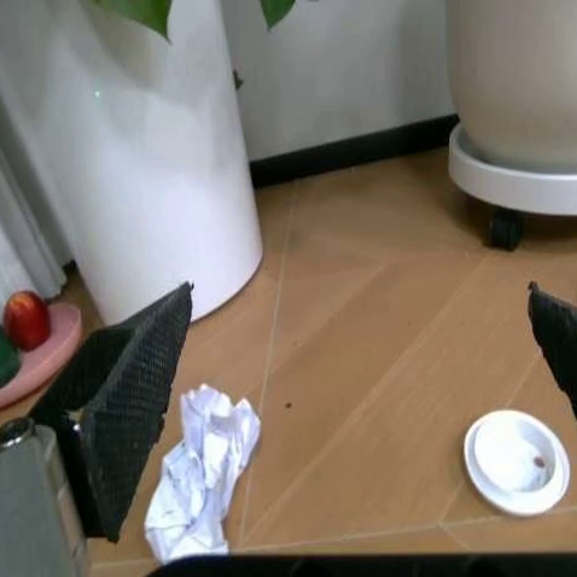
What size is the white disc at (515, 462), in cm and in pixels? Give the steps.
Real size ≈ 9.1 cm
Endpoints: (482, 495), (549, 429)
Apparent size = √((549 - 482)² + (495 - 429)²) = 94 px
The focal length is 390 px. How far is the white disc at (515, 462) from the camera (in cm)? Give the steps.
Distance from the camera = focal length × real size / apparent size = 390 × 9.1 / 94 = 37.8 cm
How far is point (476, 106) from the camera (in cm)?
64.8
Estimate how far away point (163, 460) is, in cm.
44.4
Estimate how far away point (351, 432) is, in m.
0.468
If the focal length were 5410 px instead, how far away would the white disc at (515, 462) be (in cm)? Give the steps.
Distance from the camera = focal length × real size / apparent size = 5410 × 9.1 / 94 = 523.7 cm
